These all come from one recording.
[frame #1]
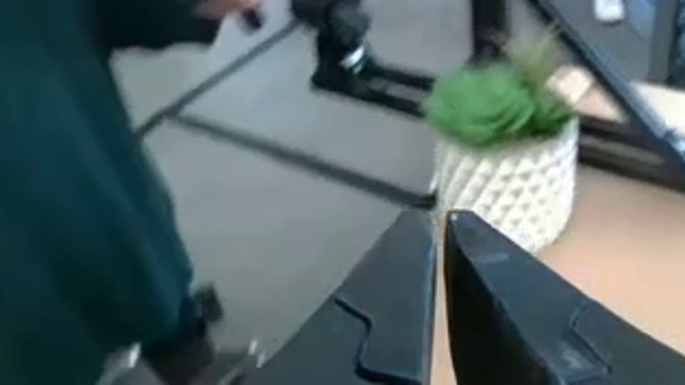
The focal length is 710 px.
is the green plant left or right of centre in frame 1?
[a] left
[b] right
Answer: [b] right
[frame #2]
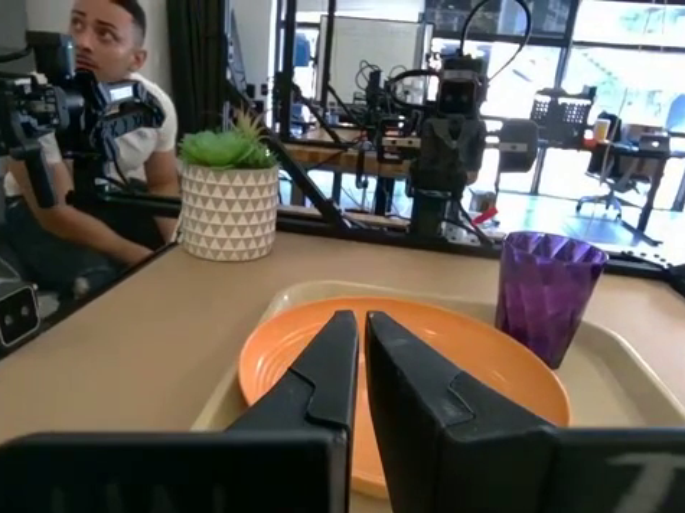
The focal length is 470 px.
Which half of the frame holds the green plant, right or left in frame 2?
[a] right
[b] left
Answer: [b] left
